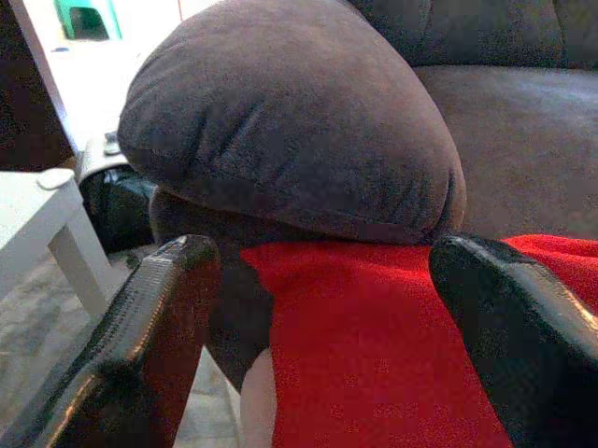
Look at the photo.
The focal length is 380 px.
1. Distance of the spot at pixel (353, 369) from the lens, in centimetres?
26
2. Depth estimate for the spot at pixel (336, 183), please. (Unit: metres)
0.23
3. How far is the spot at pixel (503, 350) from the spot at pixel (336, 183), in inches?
7
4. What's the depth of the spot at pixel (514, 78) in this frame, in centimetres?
56
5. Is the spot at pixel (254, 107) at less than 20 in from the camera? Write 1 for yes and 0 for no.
1
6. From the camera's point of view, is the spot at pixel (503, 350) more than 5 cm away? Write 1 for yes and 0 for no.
1
